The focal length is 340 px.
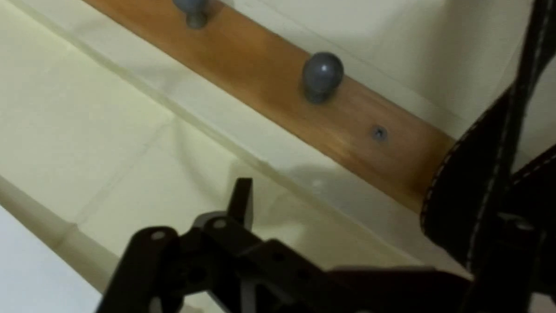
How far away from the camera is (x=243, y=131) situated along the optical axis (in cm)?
19.1

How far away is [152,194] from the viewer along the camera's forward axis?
7.88 inches

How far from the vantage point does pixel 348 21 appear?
25.3cm

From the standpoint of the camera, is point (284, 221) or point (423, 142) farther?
point (284, 221)

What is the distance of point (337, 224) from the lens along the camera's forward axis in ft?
0.643

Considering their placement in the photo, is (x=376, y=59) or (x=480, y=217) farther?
(x=376, y=59)

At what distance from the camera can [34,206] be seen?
0.638 ft

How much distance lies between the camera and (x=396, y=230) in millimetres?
176

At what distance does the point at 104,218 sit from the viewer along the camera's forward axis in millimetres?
194

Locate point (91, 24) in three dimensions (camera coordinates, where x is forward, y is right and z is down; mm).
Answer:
(213, -116, -82)

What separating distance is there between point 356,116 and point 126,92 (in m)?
0.146

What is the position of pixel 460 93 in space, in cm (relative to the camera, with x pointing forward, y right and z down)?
(23.8, 12.7, -4.4)

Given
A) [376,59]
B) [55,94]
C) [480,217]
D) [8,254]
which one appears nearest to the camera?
[480,217]

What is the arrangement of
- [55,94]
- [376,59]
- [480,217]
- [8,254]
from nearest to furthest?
[480,217], [8,254], [55,94], [376,59]

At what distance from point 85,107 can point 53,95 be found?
2.3cm

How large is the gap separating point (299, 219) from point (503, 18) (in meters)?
0.226

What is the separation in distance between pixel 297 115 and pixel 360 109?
34 millimetres

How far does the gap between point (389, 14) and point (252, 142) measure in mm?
156

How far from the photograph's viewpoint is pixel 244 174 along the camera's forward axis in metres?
0.206

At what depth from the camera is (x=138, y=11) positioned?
0.202m

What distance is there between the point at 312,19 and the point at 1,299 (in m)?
0.249

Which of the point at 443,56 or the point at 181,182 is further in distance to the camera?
the point at 443,56

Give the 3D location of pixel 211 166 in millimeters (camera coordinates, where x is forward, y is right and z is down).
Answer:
(207, -40, 6)
